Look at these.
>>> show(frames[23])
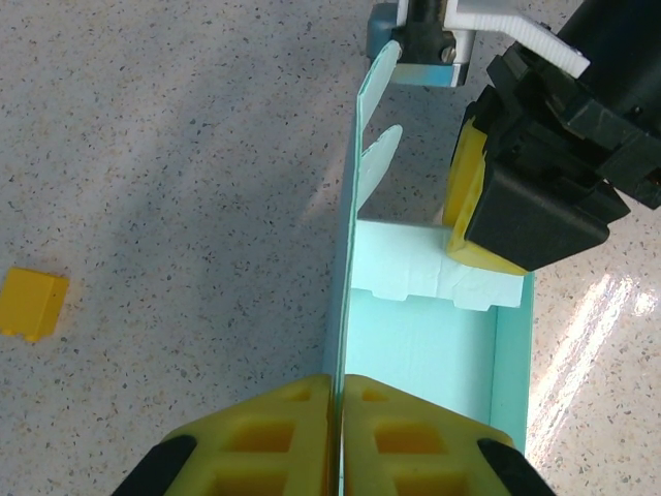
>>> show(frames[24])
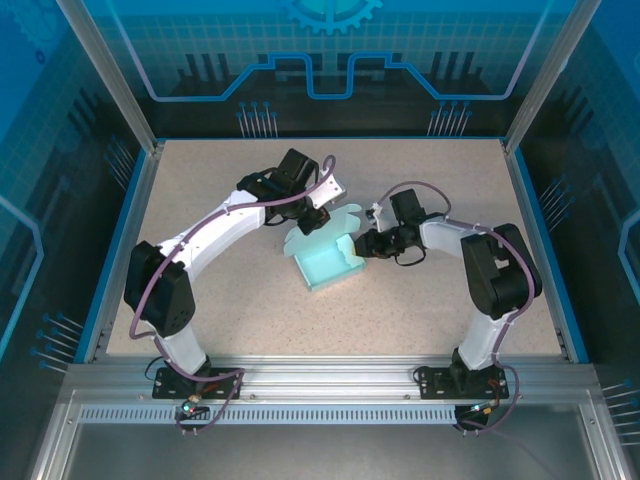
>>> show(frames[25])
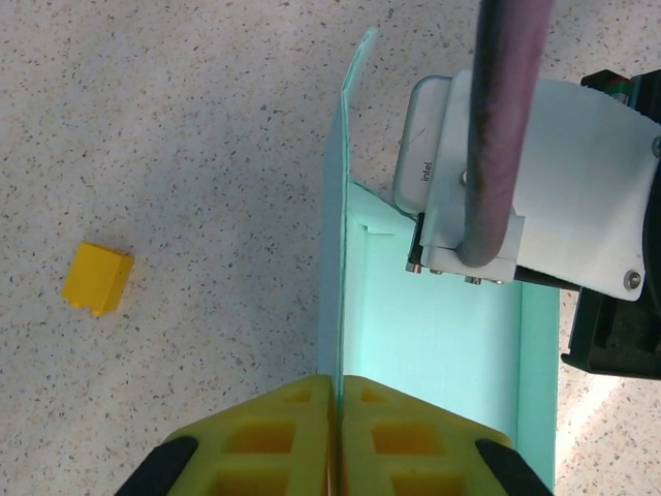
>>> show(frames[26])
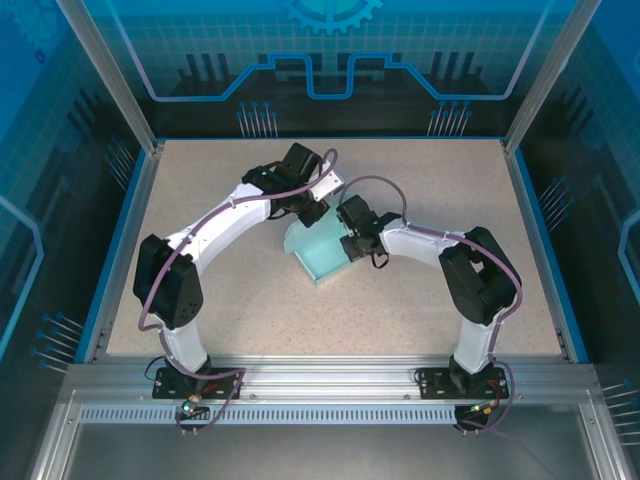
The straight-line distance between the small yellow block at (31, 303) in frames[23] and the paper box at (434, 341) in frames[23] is 256 mm.
